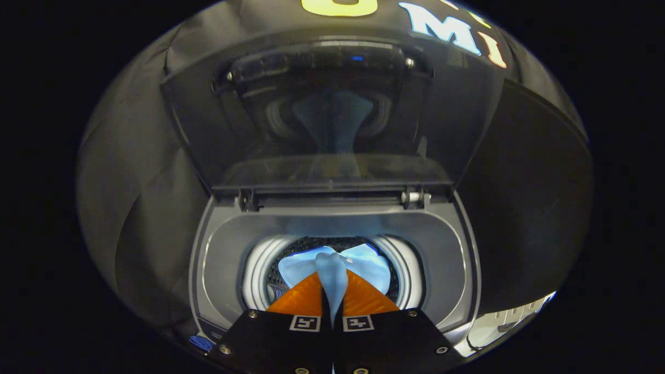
Query: How far away from the viewer does point <380, 310> sit? I need it in cm. Use a full sentence.
Result: Measured from the camera, point <380, 310> is 7.1 centimeters away.
Query: What is the Euclidean distance between point <345, 69> and the drum located at <256, 275>? I need it in cm. Use a full sentence.
Result: From point <345, 69> to the drum located at <256, 275> it is 31.4 centimeters.
Query: distance camera the drum located at <256, 275>
I need it in cm. Use a full sentence.
Result: Measured from the camera, the drum located at <256, 275> is 22.4 centimeters away.
